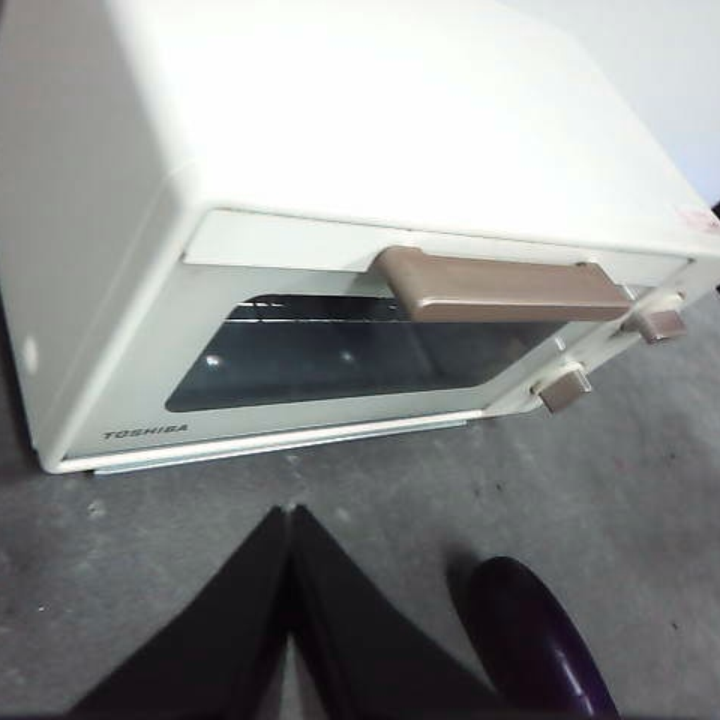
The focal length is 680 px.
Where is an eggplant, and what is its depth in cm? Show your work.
Location: (537, 638)
Endpoints: (488, 673), (575, 625)
Span in the image = √((575 - 488)² + (673 - 625)²) = 99 px
Real span ≈ 5.5 cm
Distance = focal length × real span / span in the image = 680 × 5.5 / 99 = 37.8 cm
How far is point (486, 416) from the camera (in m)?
0.49
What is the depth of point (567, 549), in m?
0.49
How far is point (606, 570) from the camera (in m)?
0.50
